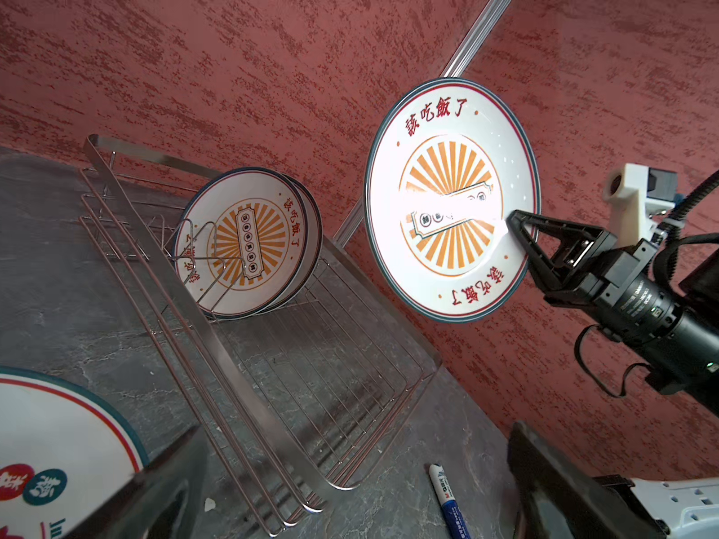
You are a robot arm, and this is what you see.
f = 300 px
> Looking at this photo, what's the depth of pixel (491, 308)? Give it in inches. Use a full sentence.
Pixel (491, 308) is at a depth of 11.3 in.
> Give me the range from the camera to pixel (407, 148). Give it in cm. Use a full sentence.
In camera coordinates, pixel (407, 148) has a depth of 25.8 cm.
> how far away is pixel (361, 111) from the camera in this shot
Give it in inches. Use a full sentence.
Pixel (361, 111) lies at roughly 29.1 in from the camera.
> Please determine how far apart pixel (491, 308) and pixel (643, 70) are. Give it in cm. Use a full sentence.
The distance of pixel (491, 308) from pixel (643, 70) is about 72.3 cm.
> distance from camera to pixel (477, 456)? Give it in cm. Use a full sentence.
Seen from the camera, pixel (477, 456) lies at a depth of 52.7 cm.
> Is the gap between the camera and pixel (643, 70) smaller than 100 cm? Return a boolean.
true
